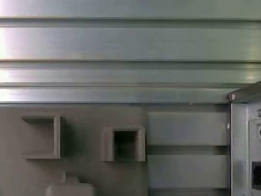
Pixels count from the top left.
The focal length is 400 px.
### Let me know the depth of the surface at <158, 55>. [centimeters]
Somewhere near 38.8 centimeters.

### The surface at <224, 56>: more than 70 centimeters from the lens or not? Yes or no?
No

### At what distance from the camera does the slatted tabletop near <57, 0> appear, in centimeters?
38.2 centimeters or so.

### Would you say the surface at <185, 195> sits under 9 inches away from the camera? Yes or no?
No

